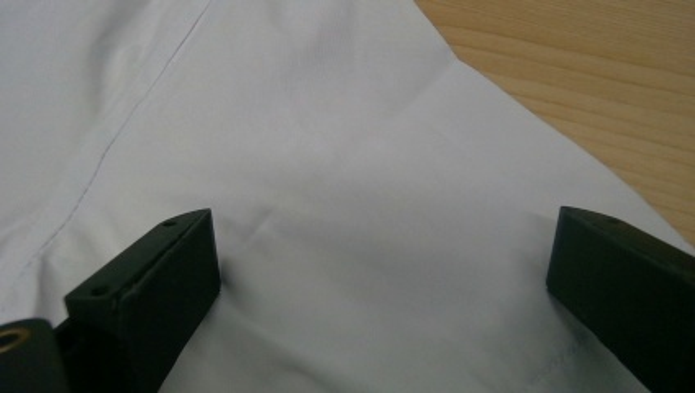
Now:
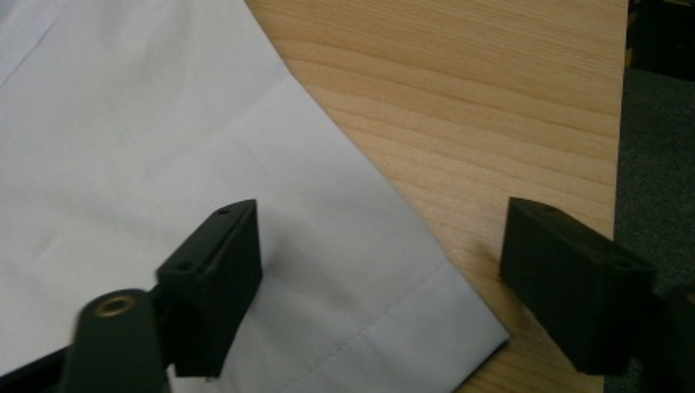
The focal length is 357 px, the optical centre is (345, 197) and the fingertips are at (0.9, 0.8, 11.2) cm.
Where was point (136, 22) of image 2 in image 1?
[302, 3]
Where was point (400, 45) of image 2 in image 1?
[555, 31]
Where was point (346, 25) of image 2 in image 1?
[495, 12]
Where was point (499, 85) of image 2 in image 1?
[668, 69]
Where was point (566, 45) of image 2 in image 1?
out of view
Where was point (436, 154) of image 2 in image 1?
[625, 136]
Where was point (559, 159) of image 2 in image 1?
out of view
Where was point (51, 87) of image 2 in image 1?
[224, 68]
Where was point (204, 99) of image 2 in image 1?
[377, 81]
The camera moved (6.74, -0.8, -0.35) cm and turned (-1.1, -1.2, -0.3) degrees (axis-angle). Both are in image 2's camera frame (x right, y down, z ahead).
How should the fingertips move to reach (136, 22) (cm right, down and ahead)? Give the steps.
In image 1: (302, 3)
Lens distortion: small
Without the rotation = (302, 3) rotated by (1.1, 1.2, 0.3) degrees = (310, -6)
Parallax in x = 310 − 136 = 174 px
Pixels from centre = 310 − 345 = -35 px
Depth = (focal length × move right − pixels from centre × move ahead) / parallax = (357 × 6.74 − (-35) × (-0.35)) / 174 = (2406.18 − 12.25) / 174 = 2393.93 / 174 = 13.8 cm
Right of the camera ≈ -8.2 cm
Down from the camera ≈ -6.9 cm
Offset = (right, down, depth) − fingertips = (-8.2, -6.9, 13.8) − (0.9, 0.8, 11.2) = (-9.1, -7.7, 2.6) cm
Would closing now pinch that exact spot? no
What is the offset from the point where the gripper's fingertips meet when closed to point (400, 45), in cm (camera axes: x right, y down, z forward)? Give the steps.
In image 1: (555, 31)
Lens distortion: small
Without the rotation = (555, 31) rotated by (1.1, 1.2, 0.3) degrees = (568, 22)
Parallax in x = 568 − 400 = 168 px
Pixels from centre = 568 − 345 = 223 px
Depth = (focal length × move right − pixels from centre × move ahead) / parallax = (357 × 6.74 − 223 × (-0.35)) / 168 = (2406.18 − (-78.05)) / 168 = 2484.23 / 168 = 14.8 cm
Right of the camera = (x − centre x) × depth / focal length = (400 − 345) × 14.8 / 357 = 2.3 cm
Down from the camera = (y − centre y) × depth / focal length = (45 − 197) × 14.8 / 357 = -6.3 cm
Offset = (right, down, depth) − fingertips = (2.3, -6.3, 14.8) − (0.9, 0.8, 11.2) = (1.4, -7.1, 3.6) cm
Would closing now pinch that exact spot? no
